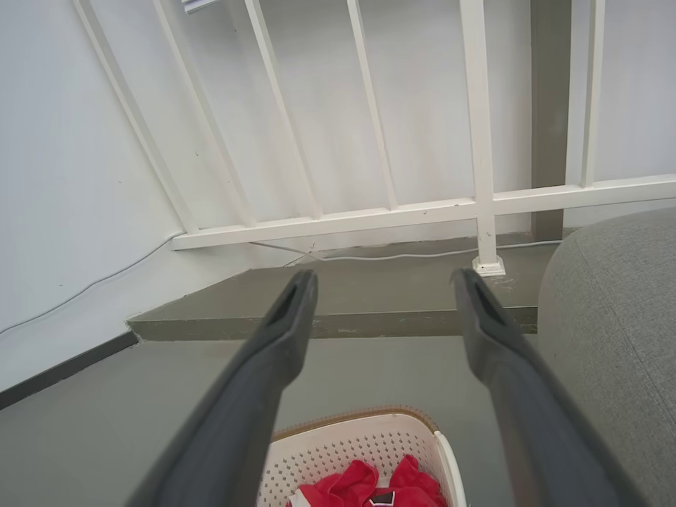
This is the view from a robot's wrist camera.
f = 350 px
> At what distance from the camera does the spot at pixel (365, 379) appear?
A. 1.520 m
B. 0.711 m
B
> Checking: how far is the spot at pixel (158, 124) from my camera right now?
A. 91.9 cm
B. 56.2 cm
A
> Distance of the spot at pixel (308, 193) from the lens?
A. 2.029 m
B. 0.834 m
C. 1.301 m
B
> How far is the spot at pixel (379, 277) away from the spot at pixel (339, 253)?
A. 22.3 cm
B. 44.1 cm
A
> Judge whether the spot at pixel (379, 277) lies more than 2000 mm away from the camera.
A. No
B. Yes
A
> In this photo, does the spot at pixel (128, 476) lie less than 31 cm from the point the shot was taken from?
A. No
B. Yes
A
